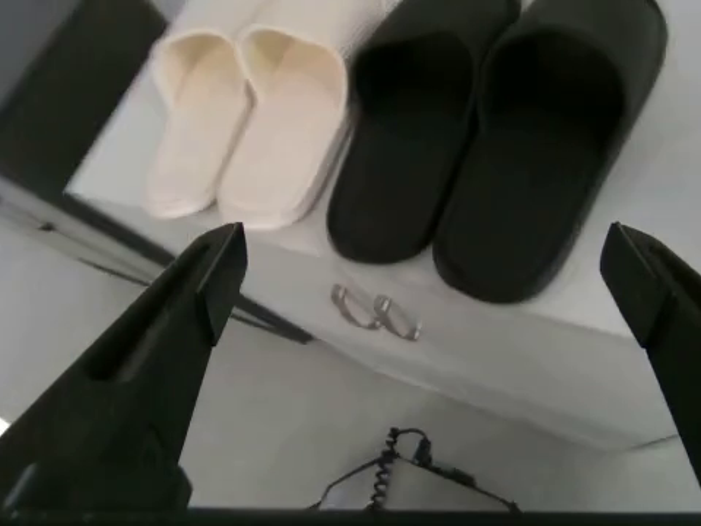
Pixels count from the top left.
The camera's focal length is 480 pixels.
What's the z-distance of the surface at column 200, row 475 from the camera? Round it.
Looks like 110 cm.
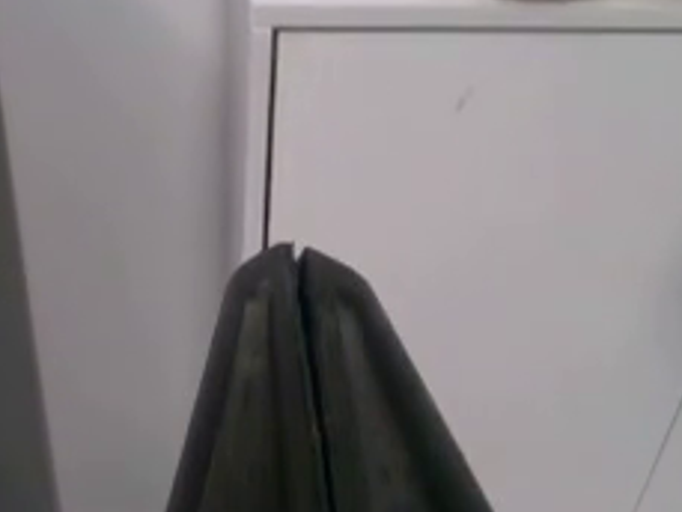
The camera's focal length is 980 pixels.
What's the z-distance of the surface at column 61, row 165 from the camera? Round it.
Looks like 71 cm.
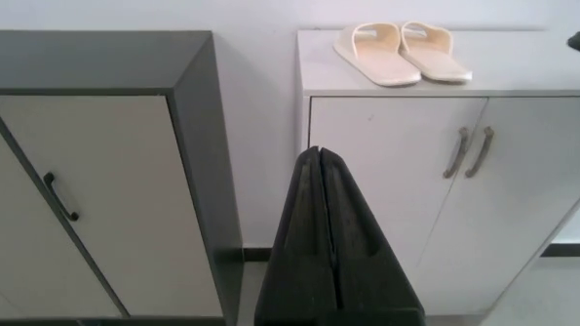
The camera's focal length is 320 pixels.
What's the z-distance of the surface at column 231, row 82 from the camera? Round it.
Looks like 70 cm.
